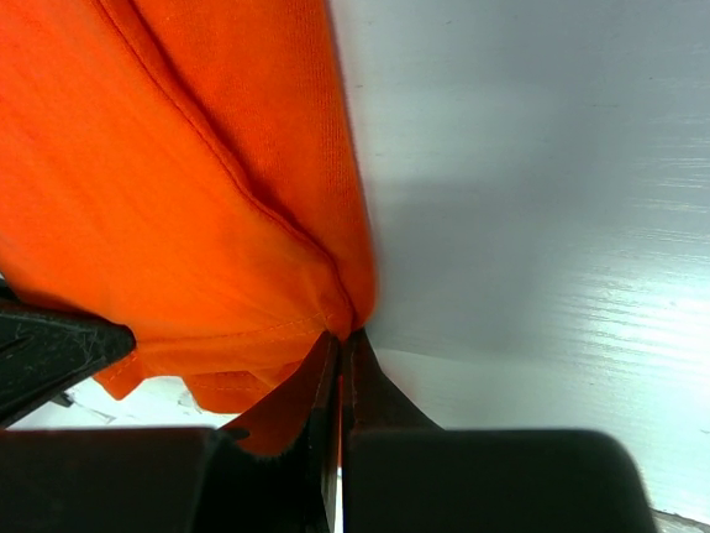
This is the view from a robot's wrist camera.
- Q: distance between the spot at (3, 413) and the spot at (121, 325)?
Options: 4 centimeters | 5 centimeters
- 5 centimeters
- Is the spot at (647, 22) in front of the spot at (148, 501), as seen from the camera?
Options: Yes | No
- No
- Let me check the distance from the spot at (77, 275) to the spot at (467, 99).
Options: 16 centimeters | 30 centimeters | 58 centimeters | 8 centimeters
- 16 centimeters
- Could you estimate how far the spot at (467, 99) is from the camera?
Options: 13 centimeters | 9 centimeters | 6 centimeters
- 9 centimeters
